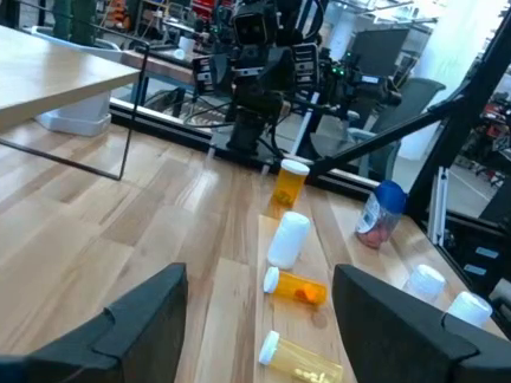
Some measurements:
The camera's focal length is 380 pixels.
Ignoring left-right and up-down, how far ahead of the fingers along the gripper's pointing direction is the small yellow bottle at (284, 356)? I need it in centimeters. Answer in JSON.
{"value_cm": 15.8}
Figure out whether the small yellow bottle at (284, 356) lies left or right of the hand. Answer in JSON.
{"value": "right"}
